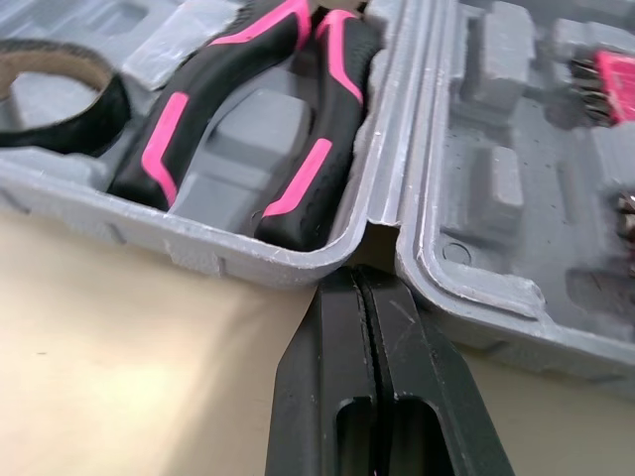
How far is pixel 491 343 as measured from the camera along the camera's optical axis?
0.083 meters

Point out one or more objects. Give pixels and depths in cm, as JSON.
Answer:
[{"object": "black tape roll", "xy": [107, 100], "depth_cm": 10.2}]

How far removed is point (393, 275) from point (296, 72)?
0.269 feet

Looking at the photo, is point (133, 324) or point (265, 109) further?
point (265, 109)

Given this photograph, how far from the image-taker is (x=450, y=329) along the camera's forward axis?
0.268ft

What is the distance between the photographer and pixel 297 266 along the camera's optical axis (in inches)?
3.00

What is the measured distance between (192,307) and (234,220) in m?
0.023

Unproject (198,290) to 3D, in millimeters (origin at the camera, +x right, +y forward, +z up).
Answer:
(-29, 94, -12)

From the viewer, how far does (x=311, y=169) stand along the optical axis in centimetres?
9.4

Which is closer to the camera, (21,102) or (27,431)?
(27,431)

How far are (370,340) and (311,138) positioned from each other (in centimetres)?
5.8

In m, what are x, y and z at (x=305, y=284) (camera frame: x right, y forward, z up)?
(-0.003, 0.085, -0.010)

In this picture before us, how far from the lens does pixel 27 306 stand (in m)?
0.089

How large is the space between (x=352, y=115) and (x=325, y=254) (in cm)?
4.9

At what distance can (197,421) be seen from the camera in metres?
0.080

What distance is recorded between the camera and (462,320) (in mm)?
77

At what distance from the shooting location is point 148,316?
0.091 m
